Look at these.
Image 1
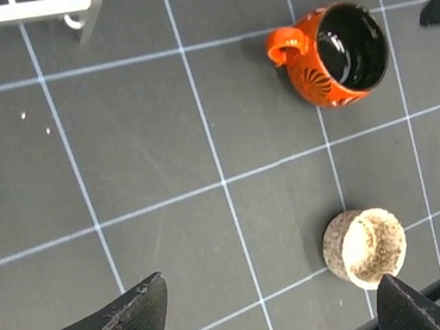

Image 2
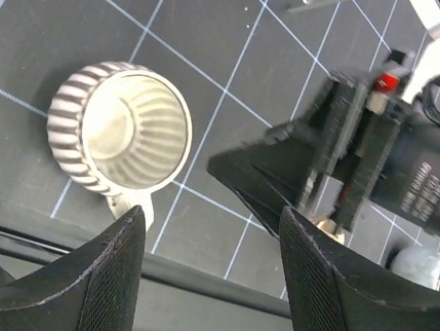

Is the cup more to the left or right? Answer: left
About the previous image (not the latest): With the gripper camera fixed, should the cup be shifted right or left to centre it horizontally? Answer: left
